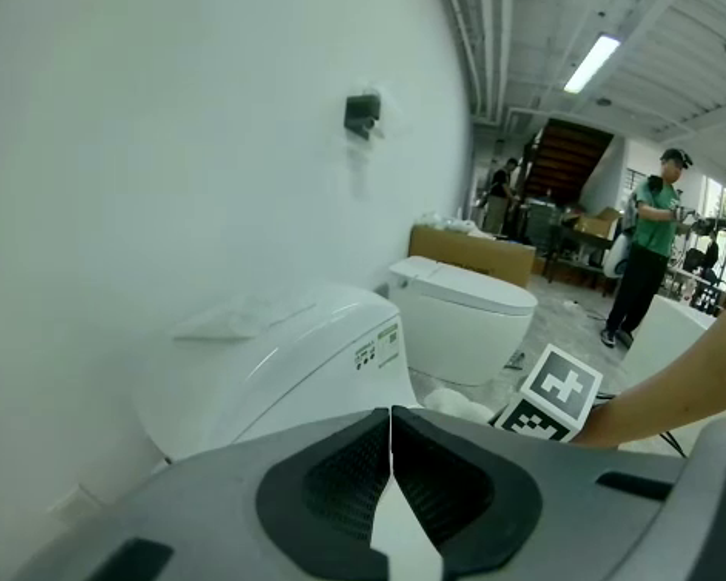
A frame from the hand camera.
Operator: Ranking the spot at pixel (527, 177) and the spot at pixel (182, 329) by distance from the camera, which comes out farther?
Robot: the spot at pixel (527, 177)
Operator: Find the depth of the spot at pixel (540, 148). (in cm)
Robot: ~333.2 centimeters
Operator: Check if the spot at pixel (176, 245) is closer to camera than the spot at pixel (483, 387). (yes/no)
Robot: yes
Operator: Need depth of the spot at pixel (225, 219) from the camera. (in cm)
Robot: ~42.5 centimeters
